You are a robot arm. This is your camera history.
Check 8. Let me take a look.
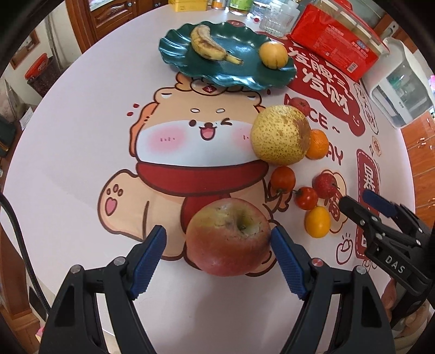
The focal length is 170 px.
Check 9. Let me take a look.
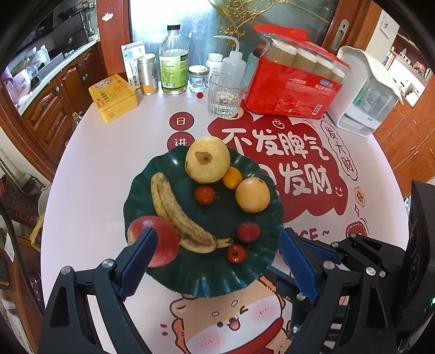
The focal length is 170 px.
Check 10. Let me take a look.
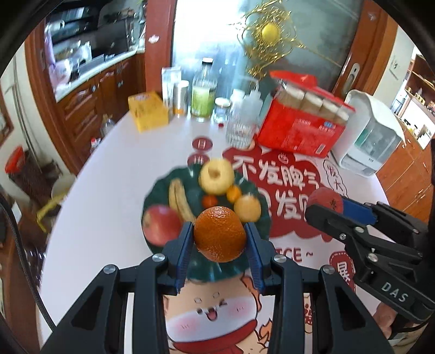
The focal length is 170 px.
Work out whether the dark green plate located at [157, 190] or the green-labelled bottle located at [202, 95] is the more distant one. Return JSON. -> {"value": "green-labelled bottle"}
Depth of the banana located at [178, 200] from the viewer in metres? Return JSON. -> {"value_m": 0.291}
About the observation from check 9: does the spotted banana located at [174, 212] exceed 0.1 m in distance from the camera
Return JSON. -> {"value": true}
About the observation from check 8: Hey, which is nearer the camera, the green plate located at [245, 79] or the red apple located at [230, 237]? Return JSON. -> {"value": "red apple"}
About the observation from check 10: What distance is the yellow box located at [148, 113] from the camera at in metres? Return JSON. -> {"value_m": 0.427}
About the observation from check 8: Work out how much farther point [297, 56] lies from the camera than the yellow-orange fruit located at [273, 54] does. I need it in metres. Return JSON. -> {"value_m": 0.084}
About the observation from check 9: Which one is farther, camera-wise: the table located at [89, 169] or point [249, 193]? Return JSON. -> {"value": "table located at [89, 169]"}
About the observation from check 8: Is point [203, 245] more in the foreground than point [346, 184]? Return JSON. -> {"value": true}
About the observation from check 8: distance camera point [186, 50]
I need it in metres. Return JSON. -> {"value_m": 0.209}
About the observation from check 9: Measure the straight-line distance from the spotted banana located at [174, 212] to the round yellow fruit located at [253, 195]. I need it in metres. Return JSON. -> {"value_m": 0.110}
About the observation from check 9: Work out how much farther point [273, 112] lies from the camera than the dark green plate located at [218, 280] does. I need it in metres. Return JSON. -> {"value_m": 0.181}
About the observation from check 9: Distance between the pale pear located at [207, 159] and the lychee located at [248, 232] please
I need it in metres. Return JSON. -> {"value_m": 0.116}
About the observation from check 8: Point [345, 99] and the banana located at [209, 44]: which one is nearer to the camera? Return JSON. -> {"value": "banana located at [209, 44]"}
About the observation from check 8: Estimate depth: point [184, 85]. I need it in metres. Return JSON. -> {"value_m": 0.202}
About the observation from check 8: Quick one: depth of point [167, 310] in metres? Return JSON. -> {"value_m": 0.135}
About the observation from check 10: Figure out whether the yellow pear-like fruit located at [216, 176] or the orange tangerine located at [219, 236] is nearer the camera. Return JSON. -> {"value": "orange tangerine"}
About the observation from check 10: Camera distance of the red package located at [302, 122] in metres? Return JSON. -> {"value_m": 0.388}
